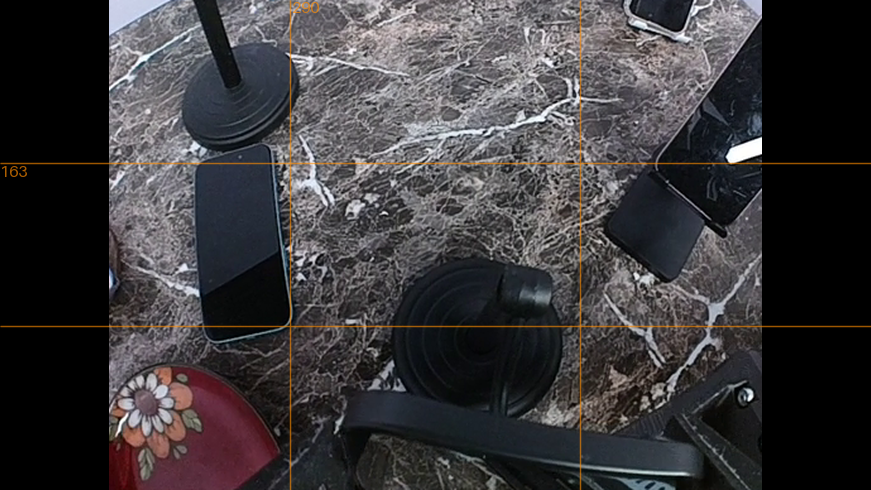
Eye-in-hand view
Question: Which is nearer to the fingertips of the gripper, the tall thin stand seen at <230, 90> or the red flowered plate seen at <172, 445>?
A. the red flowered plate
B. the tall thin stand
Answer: A.

